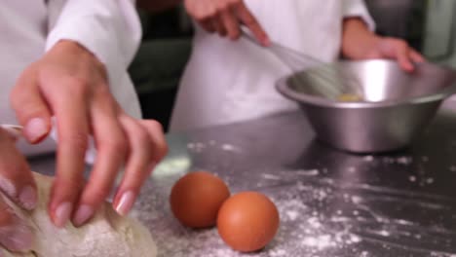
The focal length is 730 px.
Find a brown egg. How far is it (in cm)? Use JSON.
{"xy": [247, 221], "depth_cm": 59.4}
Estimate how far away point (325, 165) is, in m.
0.774
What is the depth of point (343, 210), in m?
0.670
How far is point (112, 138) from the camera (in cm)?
53.4
